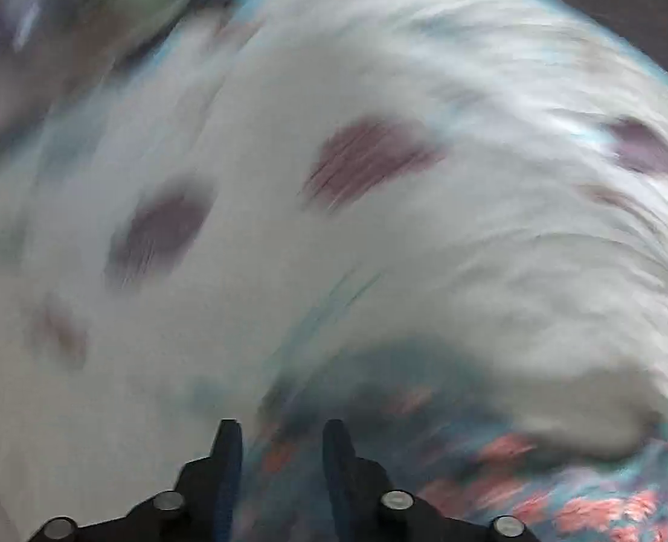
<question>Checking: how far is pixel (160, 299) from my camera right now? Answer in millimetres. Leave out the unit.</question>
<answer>242</answer>
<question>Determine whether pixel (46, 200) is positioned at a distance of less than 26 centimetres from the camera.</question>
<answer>No</answer>
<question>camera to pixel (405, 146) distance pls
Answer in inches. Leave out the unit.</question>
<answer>10.2</answer>
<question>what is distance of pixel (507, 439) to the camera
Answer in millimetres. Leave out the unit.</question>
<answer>135</answer>
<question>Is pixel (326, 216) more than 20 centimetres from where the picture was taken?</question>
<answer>Yes</answer>
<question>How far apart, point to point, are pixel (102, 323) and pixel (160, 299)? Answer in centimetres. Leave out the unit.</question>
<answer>5.4</answer>
